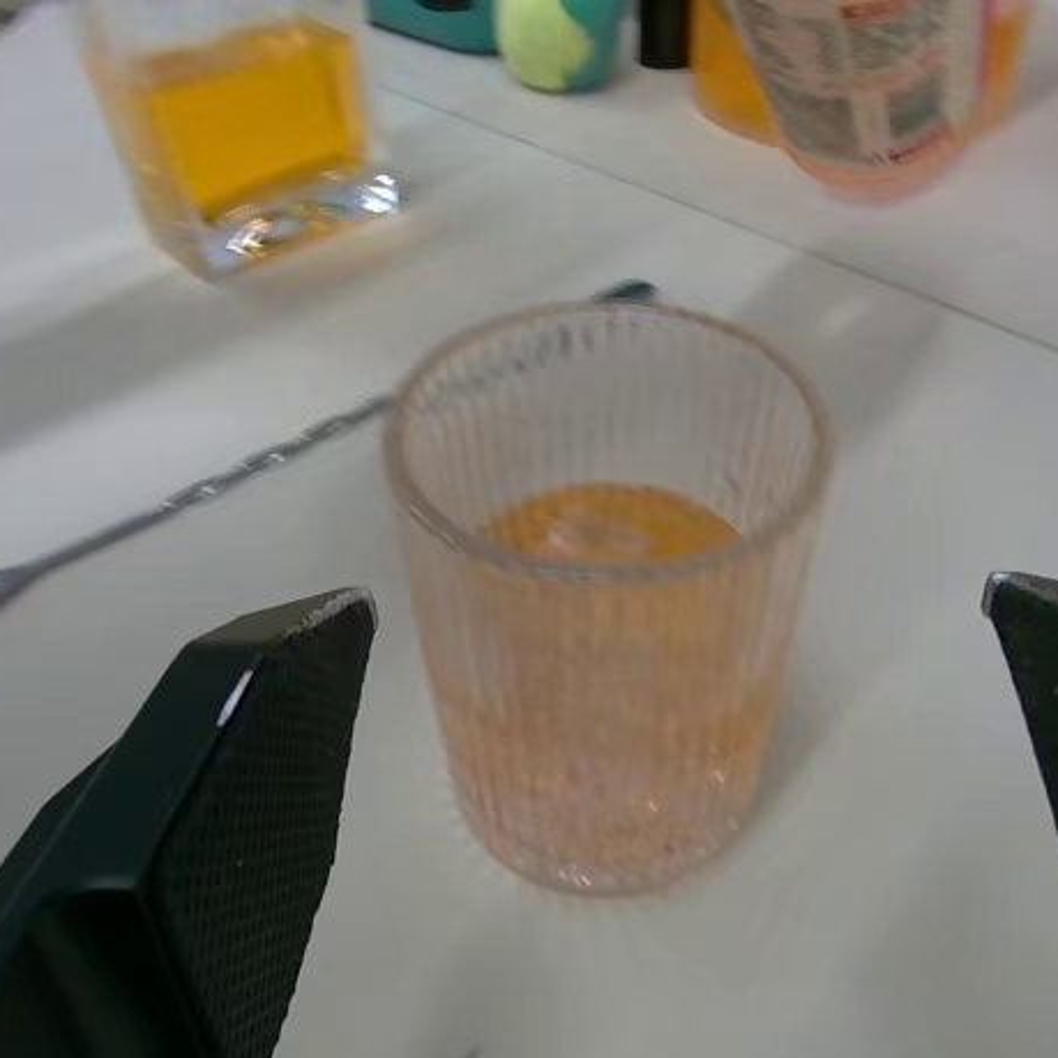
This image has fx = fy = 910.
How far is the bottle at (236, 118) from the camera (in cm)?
32.1
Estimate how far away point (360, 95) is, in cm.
34.2
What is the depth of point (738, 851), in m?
0.182
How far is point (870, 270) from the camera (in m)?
0.344
